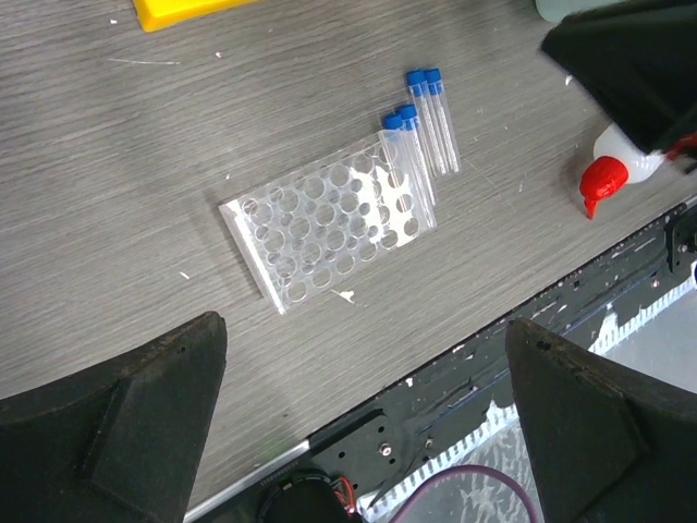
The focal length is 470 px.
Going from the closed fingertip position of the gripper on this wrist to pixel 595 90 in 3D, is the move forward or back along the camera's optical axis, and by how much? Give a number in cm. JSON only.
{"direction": "forward", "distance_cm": 8.2}

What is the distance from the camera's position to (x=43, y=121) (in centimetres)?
25.8

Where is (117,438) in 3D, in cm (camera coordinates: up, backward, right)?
(-3.2, -8.7, -4.2)

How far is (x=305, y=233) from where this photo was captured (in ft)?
1.100

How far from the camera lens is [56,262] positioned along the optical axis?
0.277m

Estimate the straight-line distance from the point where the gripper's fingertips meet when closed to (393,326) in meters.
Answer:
0.254

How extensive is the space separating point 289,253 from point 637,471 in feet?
0.908

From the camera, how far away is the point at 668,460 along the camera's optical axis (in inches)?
2.57

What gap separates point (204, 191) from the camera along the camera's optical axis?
303mm

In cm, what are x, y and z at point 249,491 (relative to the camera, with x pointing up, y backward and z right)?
(-18.1, -37.1, -7.7)

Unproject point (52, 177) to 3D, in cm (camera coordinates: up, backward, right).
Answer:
(4.6, -26.6, -16.2)

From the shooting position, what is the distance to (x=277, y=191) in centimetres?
32.1

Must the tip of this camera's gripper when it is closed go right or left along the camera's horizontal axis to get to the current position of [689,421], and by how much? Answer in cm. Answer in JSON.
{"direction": "right", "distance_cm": 4.2}

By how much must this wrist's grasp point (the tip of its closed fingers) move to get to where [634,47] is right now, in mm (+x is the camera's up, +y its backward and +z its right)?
(117, -59, 126)

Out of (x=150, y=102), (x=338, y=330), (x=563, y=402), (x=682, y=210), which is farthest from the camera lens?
(x=682, y=210)

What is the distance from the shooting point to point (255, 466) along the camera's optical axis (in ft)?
1.221

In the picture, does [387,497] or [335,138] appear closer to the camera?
[335,138]

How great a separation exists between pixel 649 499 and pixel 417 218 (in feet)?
0.918

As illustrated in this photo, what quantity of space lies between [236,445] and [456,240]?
9.55 inches

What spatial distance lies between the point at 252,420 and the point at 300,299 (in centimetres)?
10.1

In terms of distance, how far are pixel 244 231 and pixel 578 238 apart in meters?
0.349

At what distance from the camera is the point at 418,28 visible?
33.9 cm

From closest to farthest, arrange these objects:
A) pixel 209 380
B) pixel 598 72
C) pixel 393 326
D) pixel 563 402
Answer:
pixel 563 402, pixel 209 380, pixel 598 72, pixel 393 326

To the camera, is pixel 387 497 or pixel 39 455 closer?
pixel 39 455

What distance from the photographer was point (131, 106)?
273mm

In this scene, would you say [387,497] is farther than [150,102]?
Yes

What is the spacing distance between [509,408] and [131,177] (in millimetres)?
417
